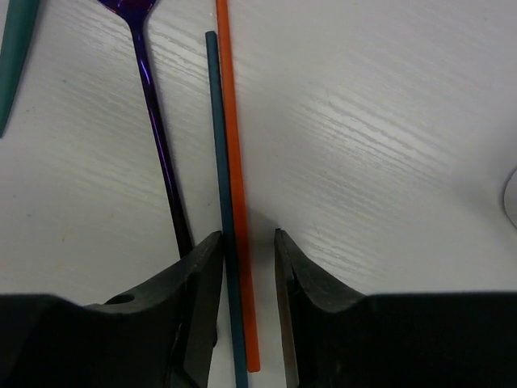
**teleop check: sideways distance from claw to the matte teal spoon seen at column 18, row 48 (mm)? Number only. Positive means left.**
+89

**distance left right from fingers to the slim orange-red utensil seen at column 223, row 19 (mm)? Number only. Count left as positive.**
+9

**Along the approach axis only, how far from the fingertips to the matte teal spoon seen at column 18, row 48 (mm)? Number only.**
43

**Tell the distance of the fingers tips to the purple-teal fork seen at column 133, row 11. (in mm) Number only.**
103

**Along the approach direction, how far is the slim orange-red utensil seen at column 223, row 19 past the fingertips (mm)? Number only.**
51

